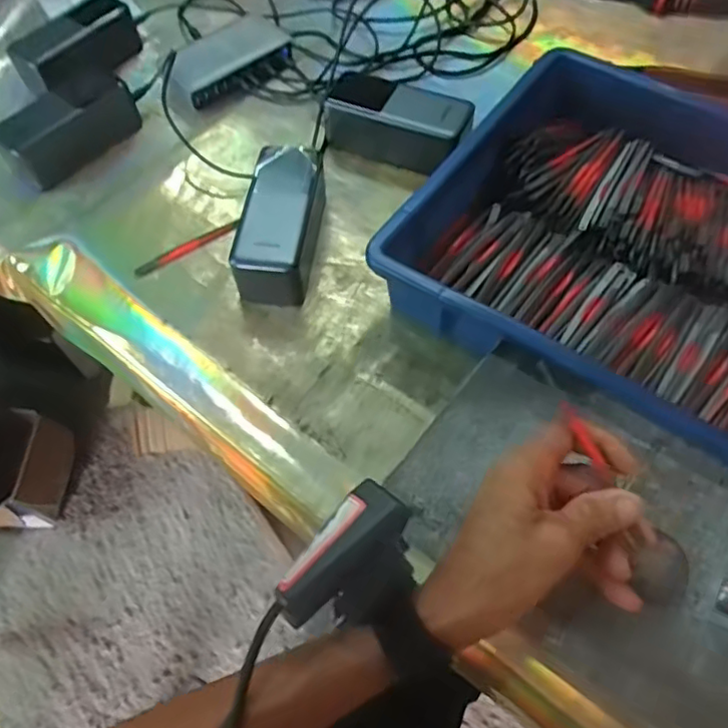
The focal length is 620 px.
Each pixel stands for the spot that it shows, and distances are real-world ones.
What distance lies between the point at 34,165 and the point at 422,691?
0.555 meters

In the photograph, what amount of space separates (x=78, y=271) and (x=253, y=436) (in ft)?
0.721

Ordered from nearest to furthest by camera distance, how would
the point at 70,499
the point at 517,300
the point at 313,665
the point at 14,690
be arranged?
the point at 313,665 < the point at 517,300 < the point at 14,690 < the point at 70,499

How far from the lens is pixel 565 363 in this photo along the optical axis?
40.4 cm

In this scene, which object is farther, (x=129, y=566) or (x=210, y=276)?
(x=129, y=566)

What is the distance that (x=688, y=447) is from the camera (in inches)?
14.65

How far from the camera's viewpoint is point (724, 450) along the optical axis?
37.4cm

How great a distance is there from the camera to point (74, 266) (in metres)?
0.525

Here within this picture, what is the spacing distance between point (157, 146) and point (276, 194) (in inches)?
7.30

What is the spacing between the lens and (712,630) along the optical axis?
32.4 cm

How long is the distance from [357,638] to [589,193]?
0.389 metres

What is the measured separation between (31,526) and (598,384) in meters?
0.873

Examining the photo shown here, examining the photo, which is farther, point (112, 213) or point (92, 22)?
point (92, 22)

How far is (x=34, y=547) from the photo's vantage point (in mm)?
941

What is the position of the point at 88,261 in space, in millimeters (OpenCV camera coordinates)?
(-233, -87, 521)

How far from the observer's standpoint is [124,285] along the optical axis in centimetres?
51.1

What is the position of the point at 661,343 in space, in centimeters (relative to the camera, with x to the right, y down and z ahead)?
(21.1, -1.5, 43.6)

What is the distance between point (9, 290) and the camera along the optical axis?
56.6 cm

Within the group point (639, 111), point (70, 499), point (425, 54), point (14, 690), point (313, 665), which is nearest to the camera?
point (313, 665)

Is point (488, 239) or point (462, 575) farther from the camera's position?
point (488, 239)

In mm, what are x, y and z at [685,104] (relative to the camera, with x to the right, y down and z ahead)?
(261, -211, 500)

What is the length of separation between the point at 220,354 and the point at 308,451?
0.107m

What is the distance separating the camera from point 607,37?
2.144 ft
